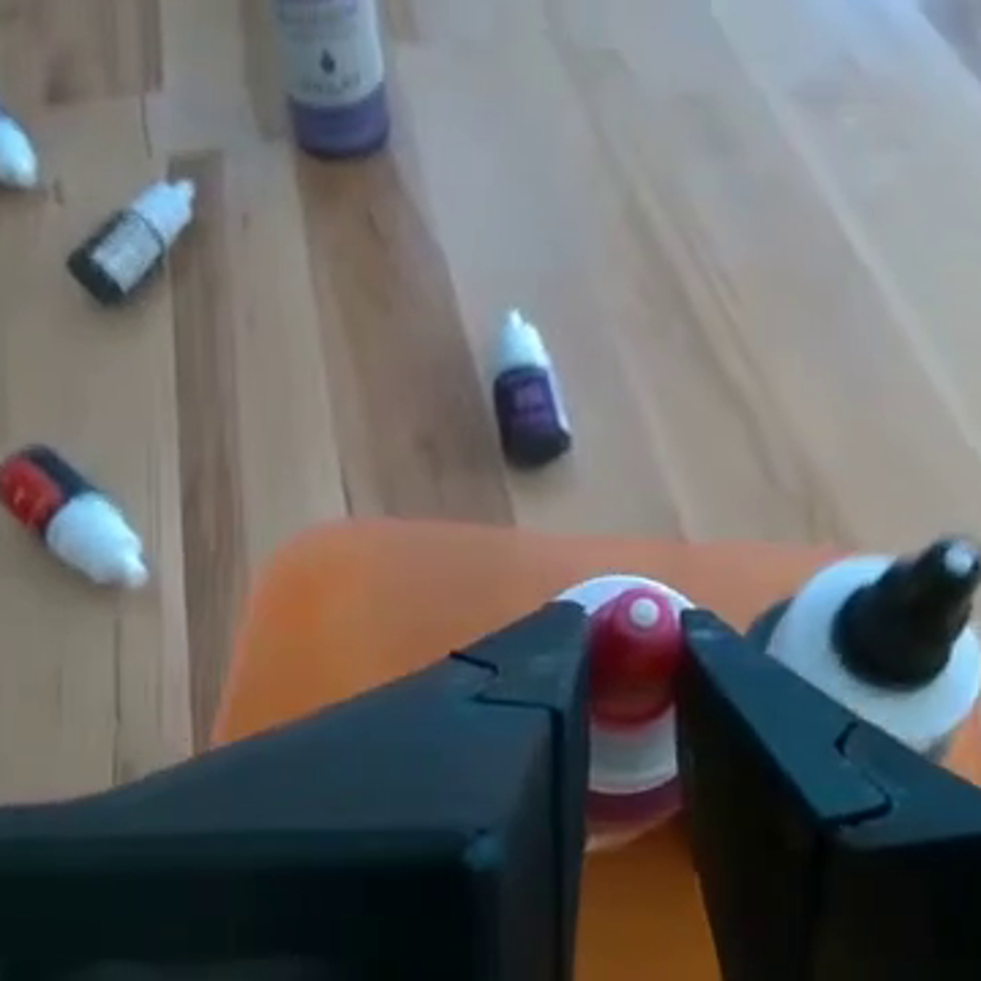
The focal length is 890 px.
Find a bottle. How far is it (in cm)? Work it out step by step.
Position in the image: (347, 80)
Edge pixels: (287, 82), (382, 69)
Size in the image = √((382 − 287)² + (82 − 69)²) = 96 px
Physical size ≈ 3.2 cm
Depth = focal length × physical size / size in the image = 890 × 3.2 / 96 = 29.7 cm
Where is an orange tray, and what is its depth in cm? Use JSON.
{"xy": [382, 595], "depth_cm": 22.5}
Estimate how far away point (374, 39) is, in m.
0.294
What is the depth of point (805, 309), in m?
0.284
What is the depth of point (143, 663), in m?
0.219
